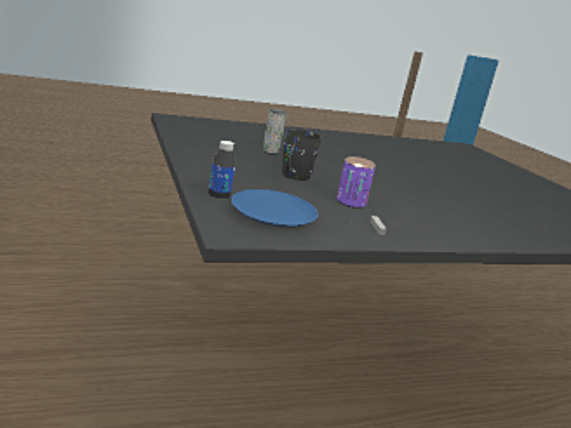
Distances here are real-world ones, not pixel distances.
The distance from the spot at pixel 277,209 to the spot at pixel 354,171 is 0.22 m.
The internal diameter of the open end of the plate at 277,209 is 0.19 m.
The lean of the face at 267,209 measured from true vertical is 88°.
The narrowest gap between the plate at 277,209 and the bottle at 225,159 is 0.02 m.
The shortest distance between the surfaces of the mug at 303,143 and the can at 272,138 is 0.13 m.
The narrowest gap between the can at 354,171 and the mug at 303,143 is 0.11 m.
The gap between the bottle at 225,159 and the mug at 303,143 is 0.20 m.
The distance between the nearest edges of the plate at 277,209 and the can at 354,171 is 0.12 m.
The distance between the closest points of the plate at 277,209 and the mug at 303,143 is 0.13 m.
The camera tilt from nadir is 68°.
